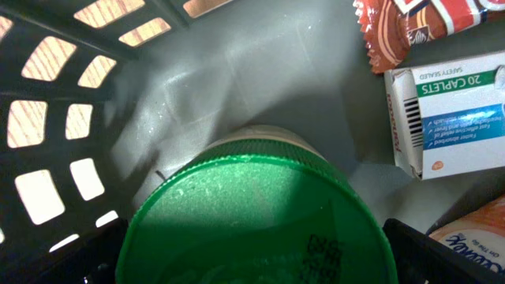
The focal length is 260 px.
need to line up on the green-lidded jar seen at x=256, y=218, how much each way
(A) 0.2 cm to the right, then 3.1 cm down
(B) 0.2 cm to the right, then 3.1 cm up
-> B
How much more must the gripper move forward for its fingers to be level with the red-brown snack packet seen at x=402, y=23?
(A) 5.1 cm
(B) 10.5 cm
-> A
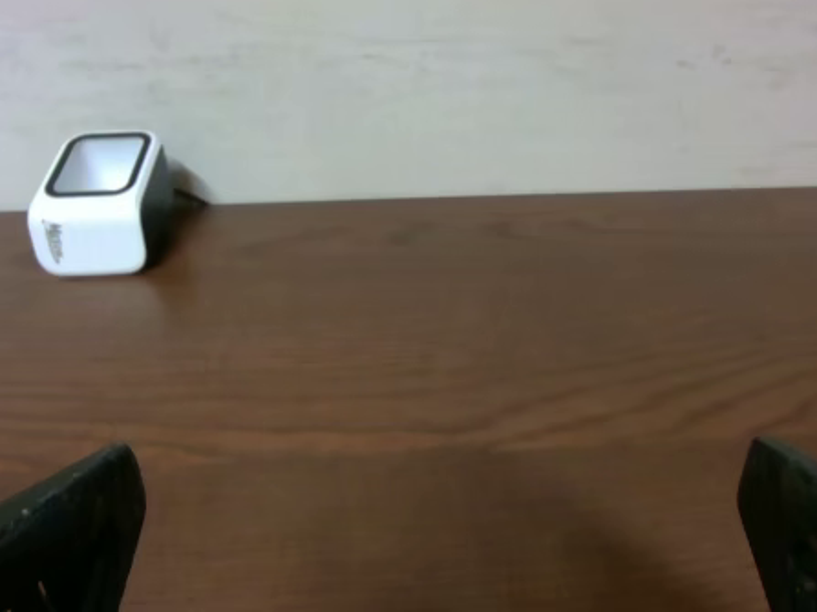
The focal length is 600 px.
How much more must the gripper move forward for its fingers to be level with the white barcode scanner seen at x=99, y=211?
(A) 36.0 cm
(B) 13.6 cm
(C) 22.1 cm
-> A
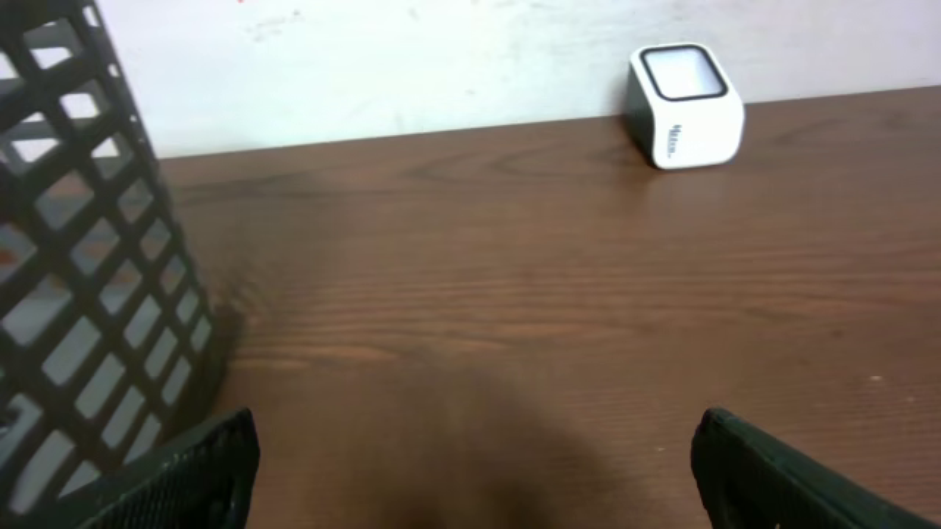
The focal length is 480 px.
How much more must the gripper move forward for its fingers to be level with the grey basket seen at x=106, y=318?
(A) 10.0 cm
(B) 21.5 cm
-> A
